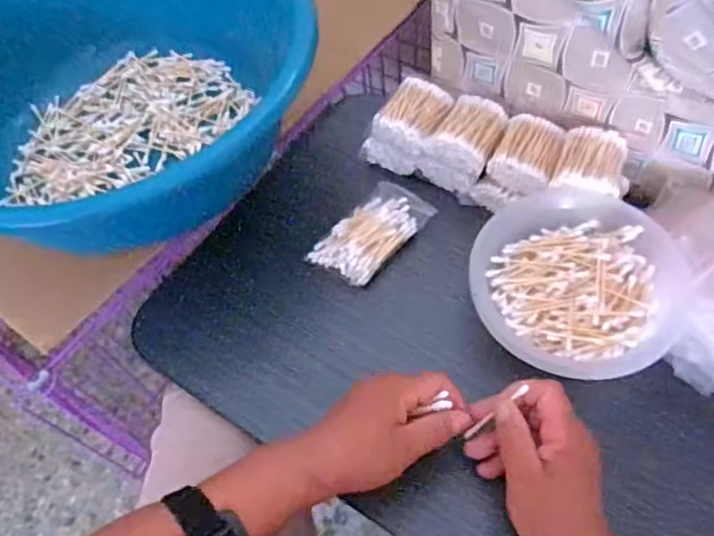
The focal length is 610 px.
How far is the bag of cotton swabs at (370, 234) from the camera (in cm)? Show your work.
Endpoints: (412, 192), (334, 272)
True span ≈ 10.9 cm
Span in pixels = √((412 − 334)² + (272 − 192)²) = 112 px
Depth = focal length × true span / span in pixels = 610 × 10.9 / 112 = 59.4 cm
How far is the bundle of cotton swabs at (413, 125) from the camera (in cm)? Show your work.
Endpoints: (430, 82), (381, 168)
True span ≈ 10.3 cm
Span in pixels = √((430 − 381)² + (168 − 82)²) = 99 px
Depth = focal length × true span / span in pixels = 610 × 10.3 / 99 = 63.5 cm
